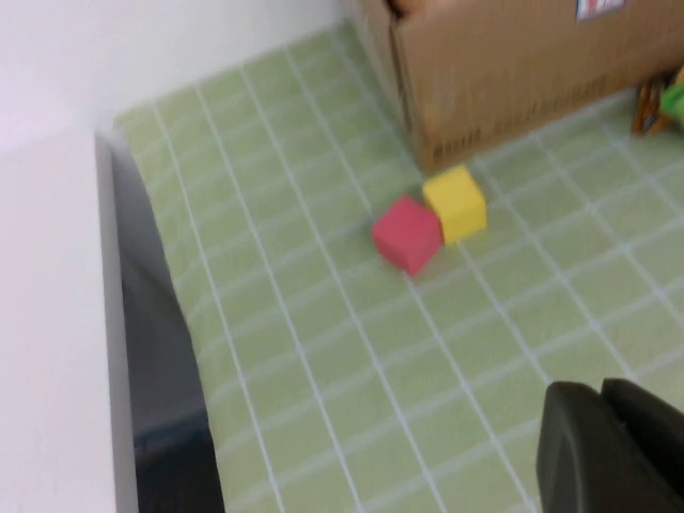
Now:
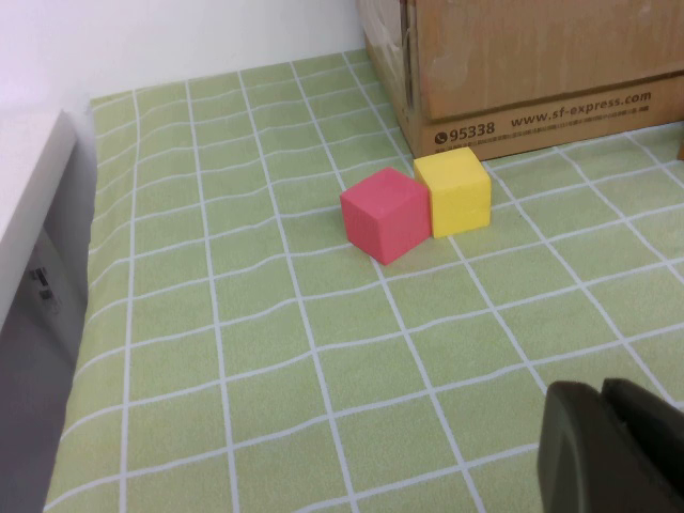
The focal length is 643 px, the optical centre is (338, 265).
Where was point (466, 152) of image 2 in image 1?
[461, 171]
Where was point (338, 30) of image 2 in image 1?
[320, 9]
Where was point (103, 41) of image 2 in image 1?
[114, 69]
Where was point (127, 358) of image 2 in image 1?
[244, 385]
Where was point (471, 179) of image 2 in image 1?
[470, 201]
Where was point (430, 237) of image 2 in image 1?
[442, 245]
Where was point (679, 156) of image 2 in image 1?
[632, 130]
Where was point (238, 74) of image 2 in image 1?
[241, 68]
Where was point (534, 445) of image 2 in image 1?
[539, 416]
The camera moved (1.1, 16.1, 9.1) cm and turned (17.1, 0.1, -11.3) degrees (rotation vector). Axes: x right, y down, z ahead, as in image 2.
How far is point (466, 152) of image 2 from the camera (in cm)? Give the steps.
Match in image 1: (461, 171)
Lens distortion: small
Corrected for the turn = (461, 171) rotated by (-17.1, -0.1, 11.3) degrees = (458, 389)
Parallax in y = 389 - 152 = 237 px
Pixels from centre = 389 - 265 = 124 px
Depth = (focal length × move down - pixels from centre × move ahead) / parallax = (643 × 16.1 - 124 × 9.1) / 237 = (10352.3 - 1128.4) / 237 = 9223.9 / 237 = 38.9 cm
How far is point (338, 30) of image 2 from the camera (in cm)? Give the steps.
Match in image 1: (320, 9)
Lens distortion: small
Corrected for the turn = (320, 9) rotated by (-17.1, -0.1, 11.3) degrees = (349, 213)
Parallax in y = 213 - 30 = 183 px
Pixels from centre = 213 - 265 = -52 px
Depth = (focal length × move down - pixels from centre × move ahead) / parallax = (643 × 16.1 - (-52) × 9.1) / 183 = (10352.3 - (-473.2)) / 183 = 10825.5 / 183 = 59.2 cm
